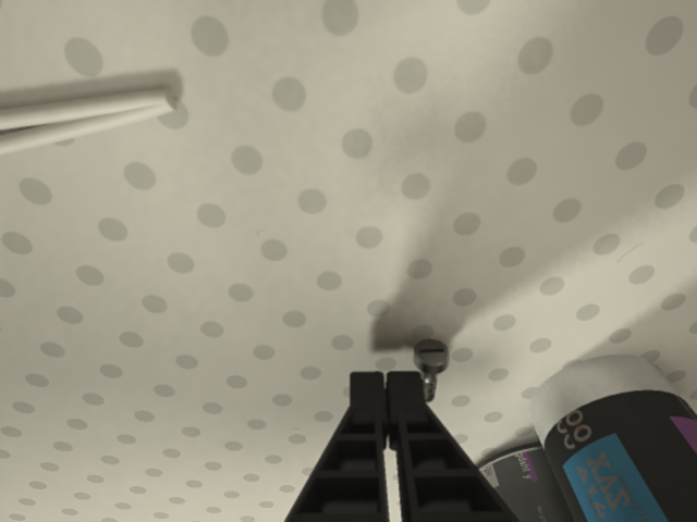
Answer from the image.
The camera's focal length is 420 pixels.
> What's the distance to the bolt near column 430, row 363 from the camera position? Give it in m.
0.13
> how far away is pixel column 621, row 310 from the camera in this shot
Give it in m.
0.13
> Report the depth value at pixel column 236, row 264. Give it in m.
0.12
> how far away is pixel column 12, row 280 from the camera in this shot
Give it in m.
0.12
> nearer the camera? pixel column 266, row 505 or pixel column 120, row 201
pixel column 120, row 201
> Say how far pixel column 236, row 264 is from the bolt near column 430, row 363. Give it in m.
0.07
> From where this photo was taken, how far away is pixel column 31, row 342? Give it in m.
0.13
